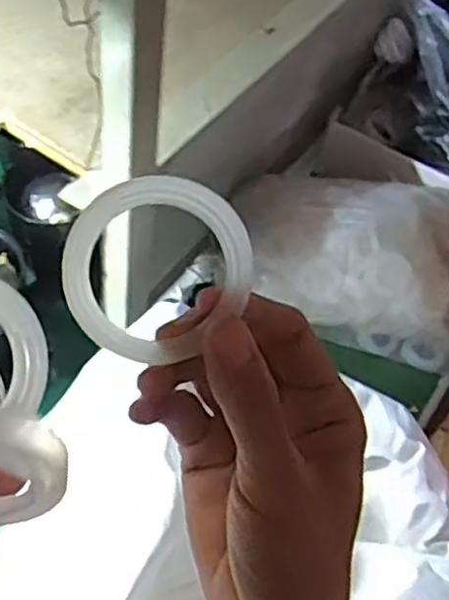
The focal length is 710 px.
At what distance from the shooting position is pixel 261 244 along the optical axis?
88.9 cm

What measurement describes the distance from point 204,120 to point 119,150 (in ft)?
0.64

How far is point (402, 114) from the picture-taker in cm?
106.1

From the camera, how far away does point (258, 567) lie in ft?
0.83

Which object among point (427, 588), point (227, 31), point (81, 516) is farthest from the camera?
point (227, 31)

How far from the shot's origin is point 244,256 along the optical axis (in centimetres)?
24.7

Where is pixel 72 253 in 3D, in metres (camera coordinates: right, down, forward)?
(-0.053, -0.016, 0.240)

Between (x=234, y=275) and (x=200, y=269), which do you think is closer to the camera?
(x=234, y=275)

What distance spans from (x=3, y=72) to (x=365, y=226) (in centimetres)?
47.6

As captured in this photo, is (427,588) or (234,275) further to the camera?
(427,588)

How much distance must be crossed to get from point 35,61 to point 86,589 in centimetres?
57.2

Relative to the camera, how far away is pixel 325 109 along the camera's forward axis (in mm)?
1077

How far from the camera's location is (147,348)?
251 mm

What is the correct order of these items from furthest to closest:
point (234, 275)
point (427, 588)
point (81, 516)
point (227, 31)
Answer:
point (227, 31), point (81, 516), point (427, 588), point (234, 275)

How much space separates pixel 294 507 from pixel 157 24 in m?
0.37

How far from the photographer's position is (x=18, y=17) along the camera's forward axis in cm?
85.2

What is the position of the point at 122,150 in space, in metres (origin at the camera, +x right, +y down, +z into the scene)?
(-0.084, -0.123, 0.569)

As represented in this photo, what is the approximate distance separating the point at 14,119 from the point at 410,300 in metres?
0.54

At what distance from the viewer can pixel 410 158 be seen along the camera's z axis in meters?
1.05

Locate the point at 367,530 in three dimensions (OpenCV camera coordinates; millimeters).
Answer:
(127, 207, 662)

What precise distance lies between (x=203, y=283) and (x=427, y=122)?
15.00 inches

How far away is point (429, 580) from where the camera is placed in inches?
23.79

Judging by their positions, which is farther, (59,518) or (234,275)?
(59,518)
